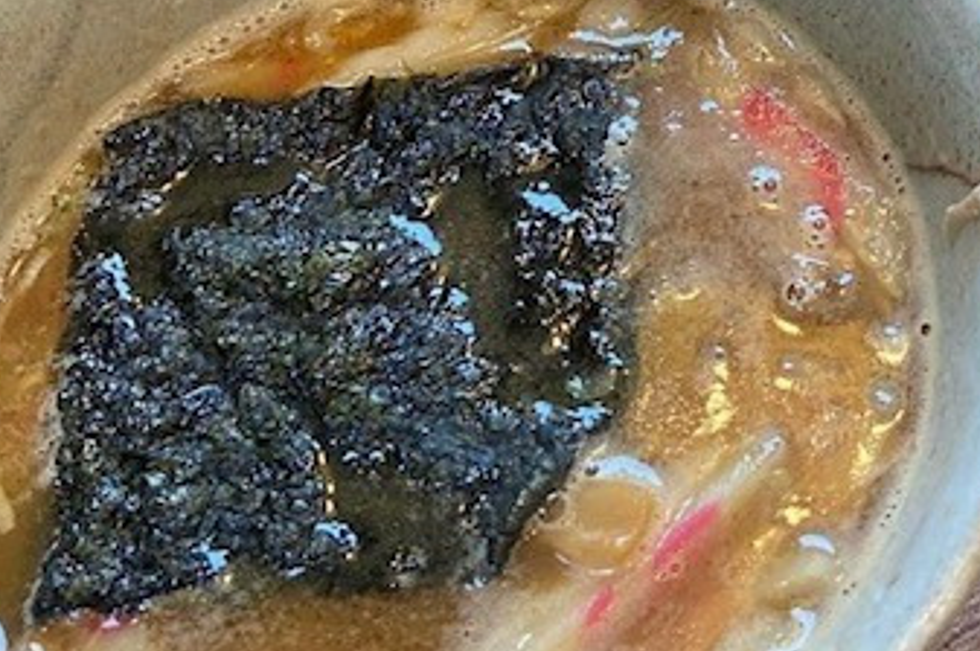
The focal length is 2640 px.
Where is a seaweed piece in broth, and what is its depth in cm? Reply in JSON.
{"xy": [335, 332], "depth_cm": 34.4}
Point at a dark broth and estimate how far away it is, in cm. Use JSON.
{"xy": [632, 515], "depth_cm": 33.2}
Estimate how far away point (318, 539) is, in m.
0.33
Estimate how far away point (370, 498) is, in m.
0.33
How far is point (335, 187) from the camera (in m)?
0.36
